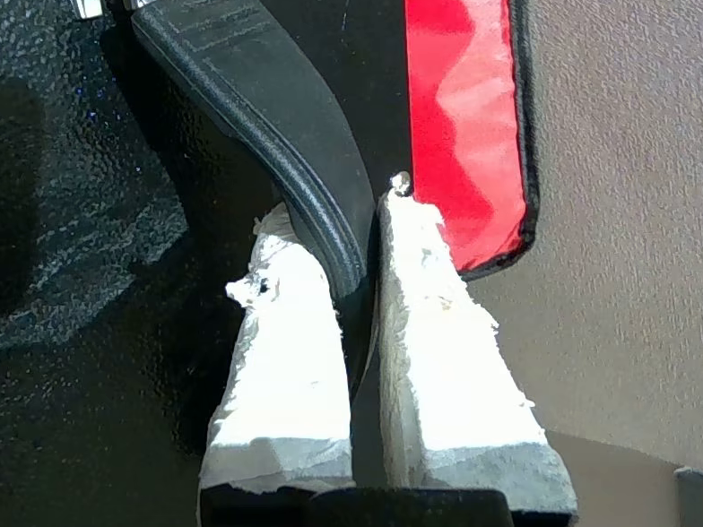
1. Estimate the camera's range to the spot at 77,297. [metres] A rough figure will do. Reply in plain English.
The spot at 77,297 sits 0.12 m from the camera.
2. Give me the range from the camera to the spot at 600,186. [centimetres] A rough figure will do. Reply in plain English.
In camera coordinates, the spot at 600,186 has a depth of 34 cm.
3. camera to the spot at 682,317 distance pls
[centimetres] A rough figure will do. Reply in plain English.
From the viewpoint of this photo, the spot at 682,317 is 35 cm away.
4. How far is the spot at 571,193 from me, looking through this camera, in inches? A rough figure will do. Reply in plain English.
The distance between the lens and the spot at 571,193 is 14 in.
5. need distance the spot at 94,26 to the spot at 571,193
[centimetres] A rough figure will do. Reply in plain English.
The 3D distance between the spot at 94,26 and the spot at 571,193 comes to 30 cm.
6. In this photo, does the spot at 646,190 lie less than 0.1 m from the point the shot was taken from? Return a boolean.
False
